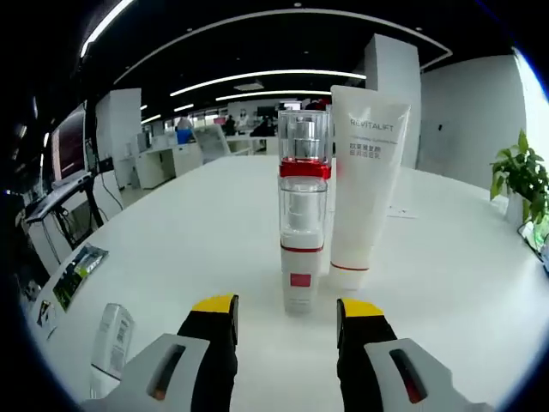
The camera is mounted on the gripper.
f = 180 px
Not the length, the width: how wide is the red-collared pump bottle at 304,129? 2.9 centimeters
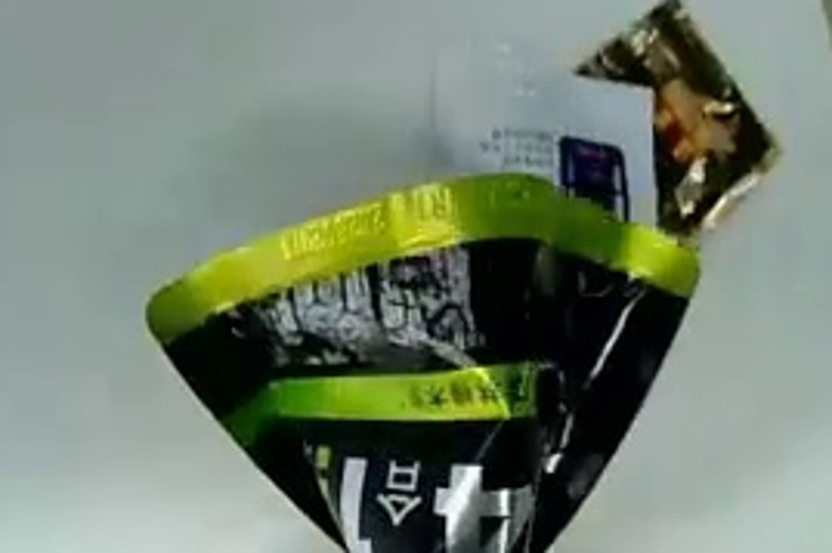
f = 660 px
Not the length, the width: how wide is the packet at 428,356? 7.0 centimeters
